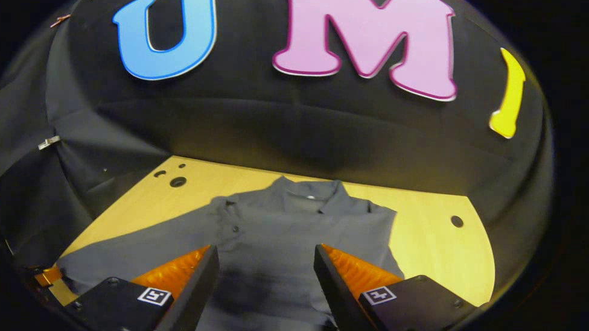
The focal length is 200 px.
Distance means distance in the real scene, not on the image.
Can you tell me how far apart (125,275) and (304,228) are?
37.9cm

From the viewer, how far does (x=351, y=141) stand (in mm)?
420

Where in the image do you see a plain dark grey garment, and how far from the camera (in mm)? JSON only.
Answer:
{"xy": [273, 246], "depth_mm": 330}

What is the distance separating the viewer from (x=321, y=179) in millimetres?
547

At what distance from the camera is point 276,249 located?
0.326 metres

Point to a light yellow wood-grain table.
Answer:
[431,246]

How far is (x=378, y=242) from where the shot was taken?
1.128 feet

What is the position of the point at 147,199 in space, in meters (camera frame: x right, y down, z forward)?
(-0.383, 0.105, 0.395)

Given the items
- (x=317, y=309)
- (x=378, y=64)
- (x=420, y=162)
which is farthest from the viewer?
(x=420, y=162)

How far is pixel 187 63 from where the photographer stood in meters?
0.293

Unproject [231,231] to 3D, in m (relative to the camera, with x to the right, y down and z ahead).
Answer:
(-0.110, 0.135, 0.315)

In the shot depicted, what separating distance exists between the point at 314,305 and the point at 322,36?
0.490m

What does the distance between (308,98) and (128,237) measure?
0.500 m

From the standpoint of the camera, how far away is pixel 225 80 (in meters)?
0.332

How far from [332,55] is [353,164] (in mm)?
303

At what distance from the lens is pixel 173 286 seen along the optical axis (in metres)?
0.070

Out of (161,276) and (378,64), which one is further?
(378,64)

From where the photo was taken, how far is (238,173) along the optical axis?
0.549 metres

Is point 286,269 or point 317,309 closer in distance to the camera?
point 317,309
